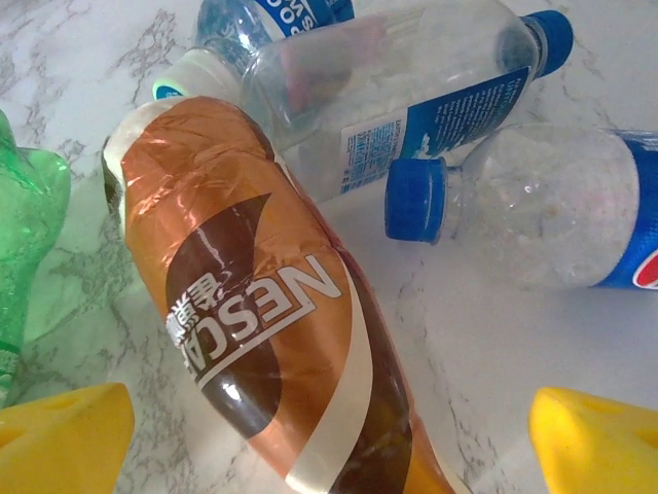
whats the distance gripper tips -> the brown bottle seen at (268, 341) -> 0.9 in
